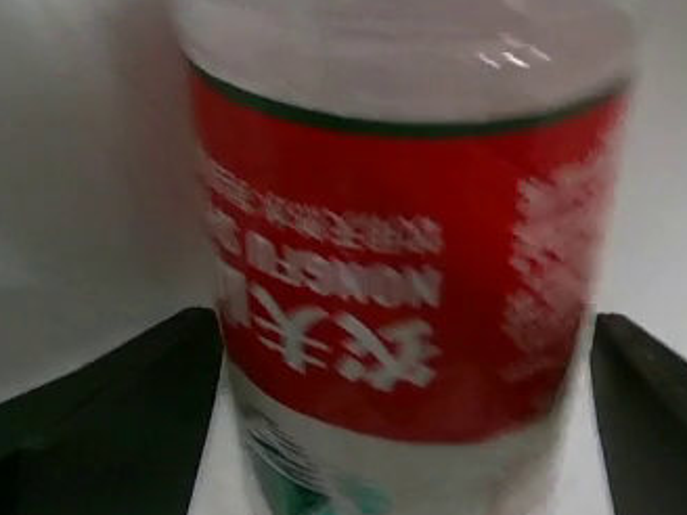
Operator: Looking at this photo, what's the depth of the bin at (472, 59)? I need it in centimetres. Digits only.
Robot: bin not visible
Operator: Work out whether the spot at pixel (510, 430) or the bottle at (403, 271) is the more distant one.
Robot: spot at pixel (510, 430)
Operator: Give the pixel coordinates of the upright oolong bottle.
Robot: no upright oolong bottle in this image
